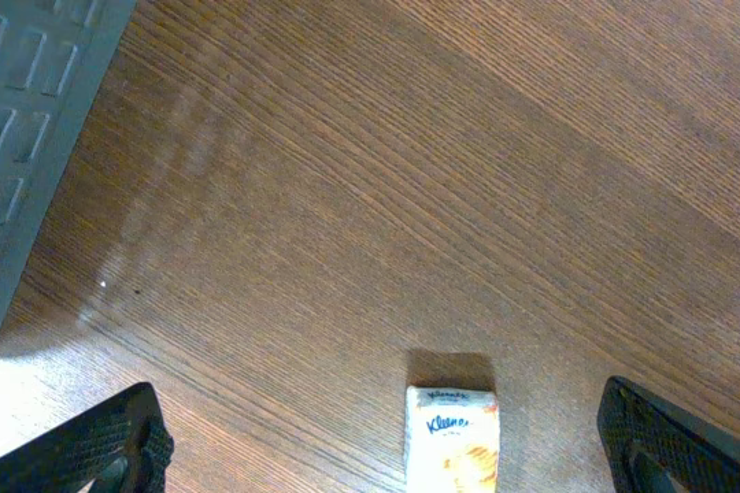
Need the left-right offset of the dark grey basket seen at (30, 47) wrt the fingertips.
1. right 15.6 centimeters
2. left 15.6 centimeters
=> 2. left 15.6 centimeters
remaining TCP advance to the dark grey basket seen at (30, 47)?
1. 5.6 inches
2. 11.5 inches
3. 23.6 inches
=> 1. 5.6 inches
